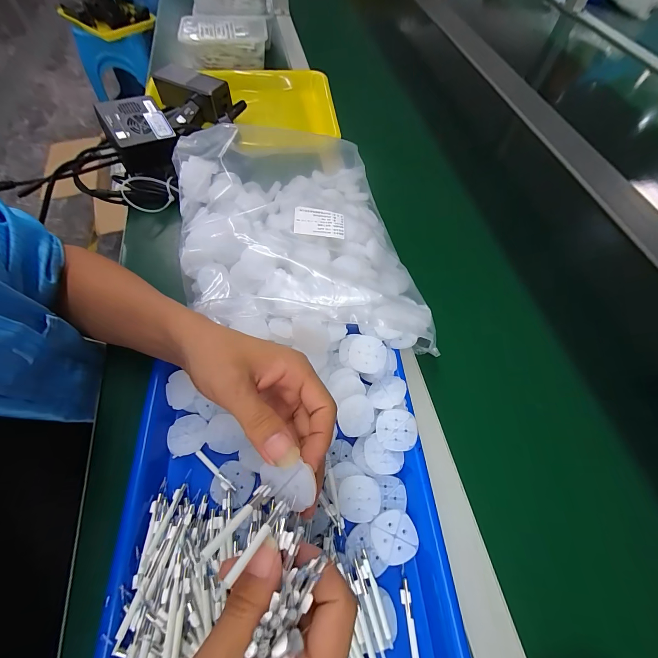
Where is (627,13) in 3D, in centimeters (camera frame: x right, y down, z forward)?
(93.2, -98.4, 94.6)

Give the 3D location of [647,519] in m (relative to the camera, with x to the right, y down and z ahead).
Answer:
(0.454, 0.271, 0.432)

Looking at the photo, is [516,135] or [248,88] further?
[516,135]

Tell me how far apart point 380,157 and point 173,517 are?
4.934 ft

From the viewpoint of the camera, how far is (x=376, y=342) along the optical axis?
0.29 meters

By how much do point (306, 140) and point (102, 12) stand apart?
5.378 feet

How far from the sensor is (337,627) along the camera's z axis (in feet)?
0.46

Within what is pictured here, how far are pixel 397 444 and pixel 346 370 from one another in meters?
0.08

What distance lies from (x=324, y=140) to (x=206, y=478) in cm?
46.6

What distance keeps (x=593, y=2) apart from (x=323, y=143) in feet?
3.93

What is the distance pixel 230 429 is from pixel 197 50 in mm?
750

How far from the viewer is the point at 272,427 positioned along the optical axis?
18.1 cm

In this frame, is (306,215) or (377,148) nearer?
(306,215)

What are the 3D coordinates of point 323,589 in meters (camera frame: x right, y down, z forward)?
(-0.003, 0.130, 0.152)

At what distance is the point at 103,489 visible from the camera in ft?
0.99

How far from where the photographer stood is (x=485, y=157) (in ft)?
4.42

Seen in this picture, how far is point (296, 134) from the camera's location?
420 millimetres

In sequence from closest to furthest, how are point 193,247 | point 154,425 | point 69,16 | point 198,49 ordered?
point 154,425 → point 193,247 → point 198,49 → point 69,16

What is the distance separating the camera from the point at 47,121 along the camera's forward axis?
1788 mm

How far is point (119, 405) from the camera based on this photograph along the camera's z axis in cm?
31.8

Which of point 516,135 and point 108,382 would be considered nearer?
point 108,382

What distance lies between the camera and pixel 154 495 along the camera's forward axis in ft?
0.84

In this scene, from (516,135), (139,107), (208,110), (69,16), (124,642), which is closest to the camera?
(124,642)
